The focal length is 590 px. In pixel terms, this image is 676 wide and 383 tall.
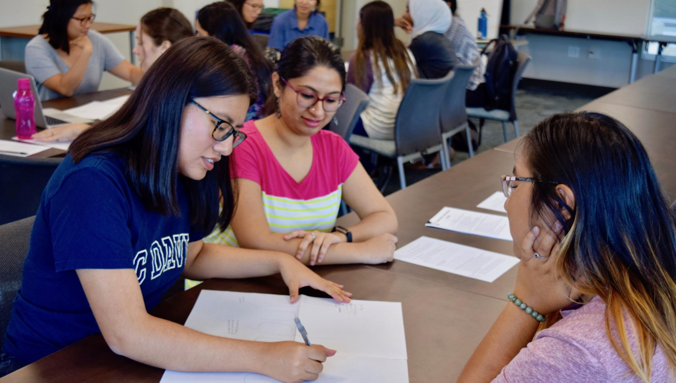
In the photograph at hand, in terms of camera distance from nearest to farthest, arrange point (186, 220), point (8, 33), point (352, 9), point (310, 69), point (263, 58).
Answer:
point (186, 220) → point (310, 69) → point (263, 58) → point (8, 33) → point (352, 9)

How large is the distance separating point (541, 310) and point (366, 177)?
37.4 inches

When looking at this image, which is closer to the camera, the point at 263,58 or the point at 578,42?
the point at 263,58

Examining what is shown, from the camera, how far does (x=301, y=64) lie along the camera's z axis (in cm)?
174

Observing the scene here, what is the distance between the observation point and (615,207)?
818 millimetres

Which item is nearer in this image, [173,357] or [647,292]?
[647,292]

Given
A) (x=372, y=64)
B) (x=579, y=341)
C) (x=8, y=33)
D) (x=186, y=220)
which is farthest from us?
(x=8, y=33)

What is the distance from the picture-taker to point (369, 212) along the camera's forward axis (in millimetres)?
1819

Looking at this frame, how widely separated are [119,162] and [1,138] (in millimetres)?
1617

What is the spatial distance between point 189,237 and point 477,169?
52.7 inches

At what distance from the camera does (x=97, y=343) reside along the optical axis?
3.55 feet

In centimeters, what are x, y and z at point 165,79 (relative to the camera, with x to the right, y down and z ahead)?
(-31, -20, 107)

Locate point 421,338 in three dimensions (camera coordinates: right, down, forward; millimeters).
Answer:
(166, 290, 1174)

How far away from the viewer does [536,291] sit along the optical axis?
1.00m

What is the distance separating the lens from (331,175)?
1837mm

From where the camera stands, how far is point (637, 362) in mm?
757

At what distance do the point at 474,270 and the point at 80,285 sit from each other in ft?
2.98

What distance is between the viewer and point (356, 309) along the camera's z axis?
128cm

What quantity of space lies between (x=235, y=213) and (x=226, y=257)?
0.23 meters

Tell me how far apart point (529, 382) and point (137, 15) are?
590 cm

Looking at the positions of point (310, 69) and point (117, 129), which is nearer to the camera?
point (117, 129)

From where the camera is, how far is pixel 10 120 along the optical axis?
8.67 ft

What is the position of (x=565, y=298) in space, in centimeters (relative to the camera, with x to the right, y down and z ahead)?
(37, 18, 97)
